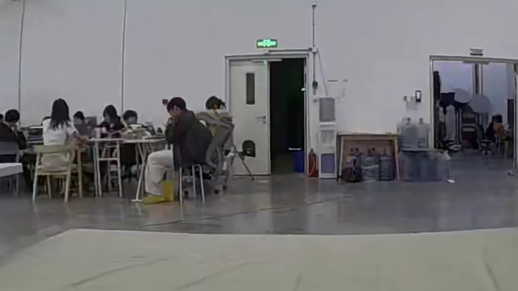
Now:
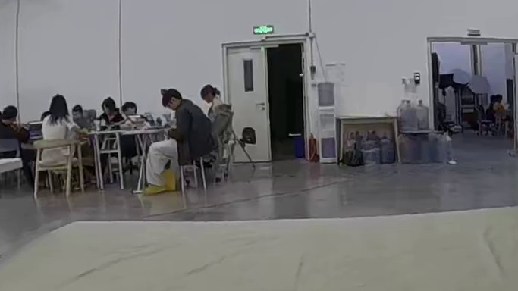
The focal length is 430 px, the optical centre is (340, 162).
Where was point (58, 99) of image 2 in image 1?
[60, 104]
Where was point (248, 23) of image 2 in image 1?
[252, 36]
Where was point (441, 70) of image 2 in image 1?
[442, 88]
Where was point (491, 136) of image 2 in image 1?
[491, 156]
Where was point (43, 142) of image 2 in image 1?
[43, 147]
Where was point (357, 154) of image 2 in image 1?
[356, 170]
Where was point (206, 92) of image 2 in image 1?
[211, 104]
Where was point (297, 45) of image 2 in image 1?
[300, 59]
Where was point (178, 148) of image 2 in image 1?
[174, 157]
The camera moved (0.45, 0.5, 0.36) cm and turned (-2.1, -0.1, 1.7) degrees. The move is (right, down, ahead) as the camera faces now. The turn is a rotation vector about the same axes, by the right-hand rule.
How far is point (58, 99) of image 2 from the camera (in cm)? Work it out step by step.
Same point in image 1: (60, 104)
Lens distortion: too large to triangulate
Depth by eye: about 453.6 cm
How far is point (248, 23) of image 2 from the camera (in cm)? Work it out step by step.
Same point in image 1: (252, 36)
Lens distortion: too large to triangulate
Depth by eye: about 707.1 cm
